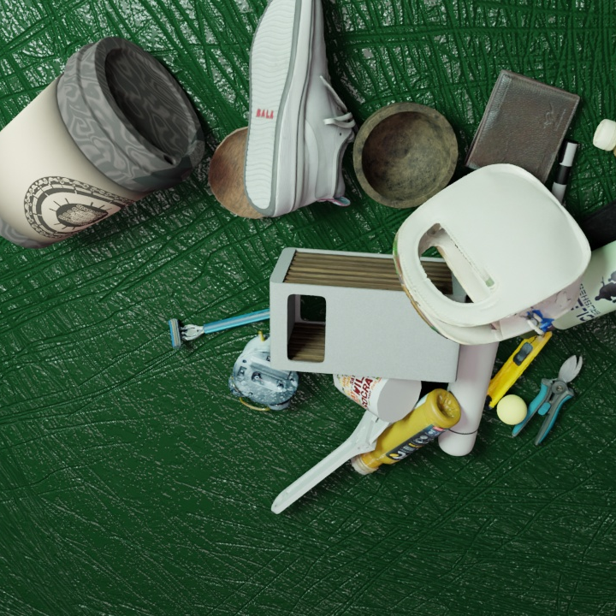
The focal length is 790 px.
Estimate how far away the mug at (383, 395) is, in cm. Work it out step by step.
Opposite edges: (333, 382), (421, 389)
Real size across the view ≈ 11.5 cm
Size in the image = √((421 − 333)² + (389 − 382)²) = 88 px
Distance = focal length × real size ÷ size in the image = 790 × 11.5 ÷ 88 = 103.2 cm
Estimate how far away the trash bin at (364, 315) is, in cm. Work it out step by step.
Opposite edges: (269, 332), (459, 347)
Real size across the view ≈ 23.7 cm
Size in the image = √((459 − 269)² + (347 − 332)²) = 191 px
Distance = focal length × real size ÷ size in the image = 790 × 23.7 ÷ 191 = 98.0 cm
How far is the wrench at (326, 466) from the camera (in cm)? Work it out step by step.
Opposite edges: (276, 514), (377, 417)
Real size across the view ≈ 19.9 cm
Size in the image = √((377 − 276)² + (514 − 417)²) = 140 px
Distance = focal length × real size ÷ size in the image = 790 × 19.9 ÷ 140 = 112.3 cm
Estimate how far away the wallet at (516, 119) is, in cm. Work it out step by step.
Opposite edges: (509, 70), (473, 169)
Real size across the view ≈ 12.2 cm
Size in the image = √((509 − 473)² + (169 − 70)²) = 105 px
Distance = focal length × real size ÷ size in the image = 790 × 12.2 ÷ 105 = 91.8 cm
